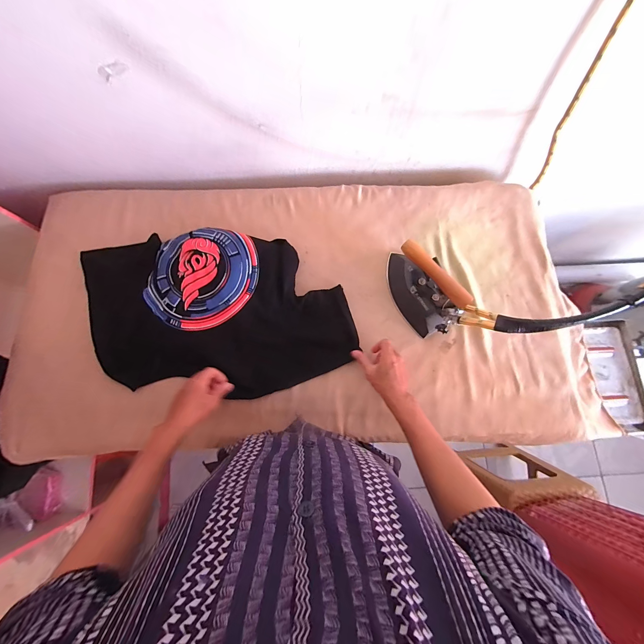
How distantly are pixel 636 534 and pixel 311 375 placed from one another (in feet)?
2.41

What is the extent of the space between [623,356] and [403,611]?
0.83 m

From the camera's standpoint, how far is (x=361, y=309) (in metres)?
0.64

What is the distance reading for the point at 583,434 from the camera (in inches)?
23.53

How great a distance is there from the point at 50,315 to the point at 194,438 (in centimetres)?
39.9

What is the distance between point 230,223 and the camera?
0.69 metres

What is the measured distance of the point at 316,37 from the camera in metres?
0.46

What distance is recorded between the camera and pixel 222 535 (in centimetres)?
22.9

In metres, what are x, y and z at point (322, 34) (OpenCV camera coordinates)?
(0.000, -0.454, 0.452)

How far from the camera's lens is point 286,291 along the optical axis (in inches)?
24.30

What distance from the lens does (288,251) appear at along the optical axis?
2.066ft

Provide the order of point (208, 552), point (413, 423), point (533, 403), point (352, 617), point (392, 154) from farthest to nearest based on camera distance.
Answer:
point (392, 154), point (533, 403), point (413, 423), point (208, 552), point (352, 617)

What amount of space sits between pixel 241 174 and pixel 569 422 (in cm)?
93.7

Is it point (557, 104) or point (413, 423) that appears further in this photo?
point (557, 104)

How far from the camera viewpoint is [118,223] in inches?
27.33

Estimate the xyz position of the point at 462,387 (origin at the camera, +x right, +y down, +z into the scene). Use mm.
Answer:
(295, 138, 602)

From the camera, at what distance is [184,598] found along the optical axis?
18.9cm

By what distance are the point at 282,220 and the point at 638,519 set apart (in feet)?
3.50

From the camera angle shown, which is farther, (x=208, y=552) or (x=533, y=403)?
(x=533, y=403)

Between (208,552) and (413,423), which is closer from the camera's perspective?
(208,552)

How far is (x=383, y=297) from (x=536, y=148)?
55.7cm

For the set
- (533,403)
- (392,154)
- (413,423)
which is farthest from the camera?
(392,154)

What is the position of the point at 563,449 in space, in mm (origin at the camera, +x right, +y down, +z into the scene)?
(1241, 655, 1469)
